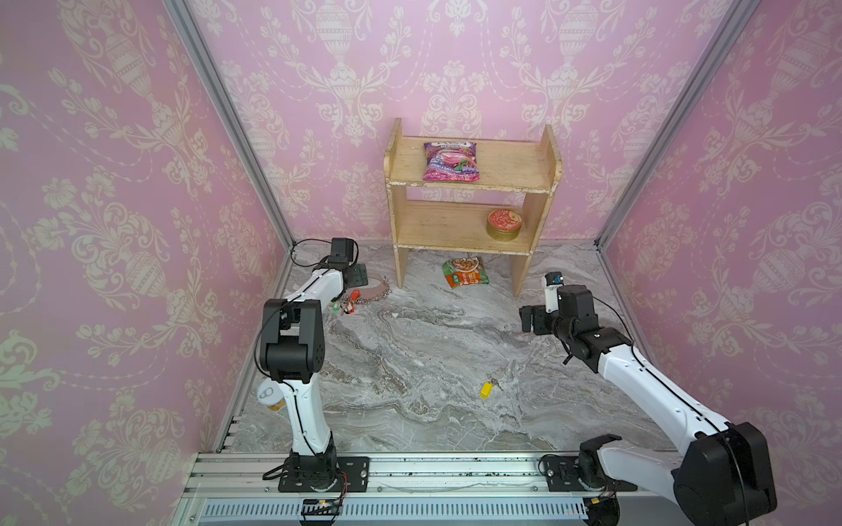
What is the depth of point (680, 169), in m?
0.901
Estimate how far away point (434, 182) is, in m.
0.766
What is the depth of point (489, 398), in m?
0.862
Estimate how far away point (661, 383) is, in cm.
49.2
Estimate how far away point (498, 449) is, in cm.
78.6
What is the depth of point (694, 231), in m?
0.850
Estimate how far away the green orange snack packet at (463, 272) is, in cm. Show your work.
Edges: (443, 274), (483, 269)
Physical span ≈ 13.9 cm
Span in the image = √((483 − 443)² + (274 − 269)²) = 40 px
Focal length ≈ 330 px
Depth = focal length × physical span / span in the image = 330 × 13.9 / 40 = 114.7 cm
